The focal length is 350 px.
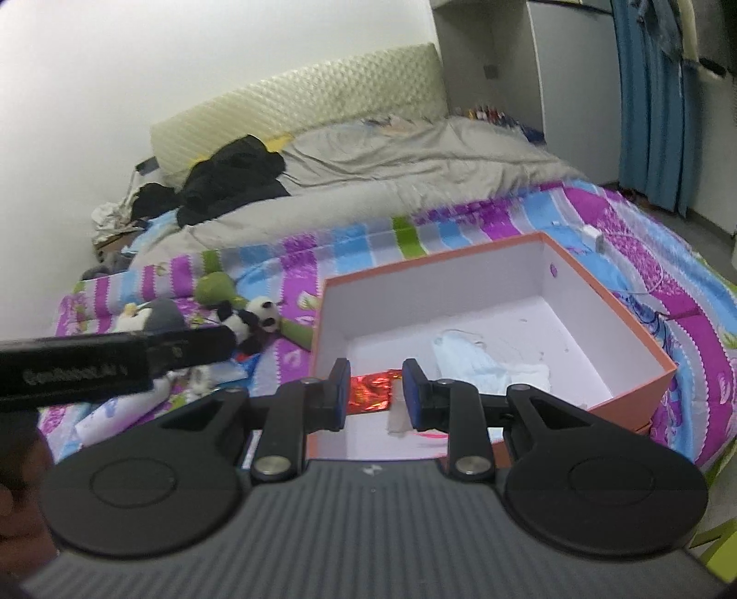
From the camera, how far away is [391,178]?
3.058ft

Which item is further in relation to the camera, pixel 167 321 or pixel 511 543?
pixel 167 321

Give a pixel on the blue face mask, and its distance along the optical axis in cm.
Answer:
(465,362), 38.9 cm

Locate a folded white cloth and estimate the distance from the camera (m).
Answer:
(529,371), 0.387 m

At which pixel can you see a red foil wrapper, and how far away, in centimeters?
(371, 387), 42.6 centimeters

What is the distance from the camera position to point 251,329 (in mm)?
541

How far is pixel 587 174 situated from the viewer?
5.896 ft

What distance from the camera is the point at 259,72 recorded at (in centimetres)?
165.1

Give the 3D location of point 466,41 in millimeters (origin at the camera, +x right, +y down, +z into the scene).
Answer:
(570, -1517, 1654)

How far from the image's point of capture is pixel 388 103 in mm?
1780

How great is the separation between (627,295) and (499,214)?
35.7cm

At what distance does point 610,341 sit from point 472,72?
2.053 meters

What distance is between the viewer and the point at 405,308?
1.679 ft

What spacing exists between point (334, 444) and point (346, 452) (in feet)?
0.132

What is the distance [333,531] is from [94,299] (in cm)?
109.8

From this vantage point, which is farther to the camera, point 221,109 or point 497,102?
point 497,102

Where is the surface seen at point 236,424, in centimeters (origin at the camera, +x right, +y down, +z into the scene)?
(-3.6, 3.6, 8.0)

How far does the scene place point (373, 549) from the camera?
4.1 centimetres

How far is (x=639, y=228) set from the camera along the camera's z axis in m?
0.529

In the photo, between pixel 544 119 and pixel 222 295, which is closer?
pixel 222 295
